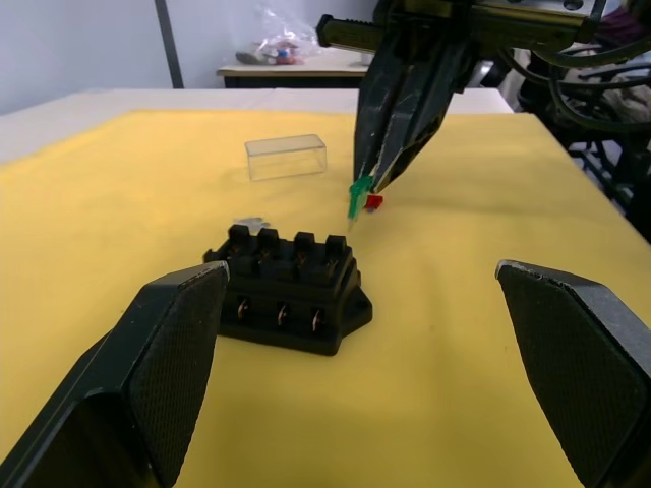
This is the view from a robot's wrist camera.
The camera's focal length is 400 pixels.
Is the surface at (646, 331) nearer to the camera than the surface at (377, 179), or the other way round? surface at (646, 331)
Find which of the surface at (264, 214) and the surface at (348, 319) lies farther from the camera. surface at (264, 214)
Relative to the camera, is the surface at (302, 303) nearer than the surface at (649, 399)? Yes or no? No.
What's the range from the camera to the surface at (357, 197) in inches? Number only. 6.1
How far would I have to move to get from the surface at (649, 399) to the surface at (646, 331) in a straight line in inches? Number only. 0.5
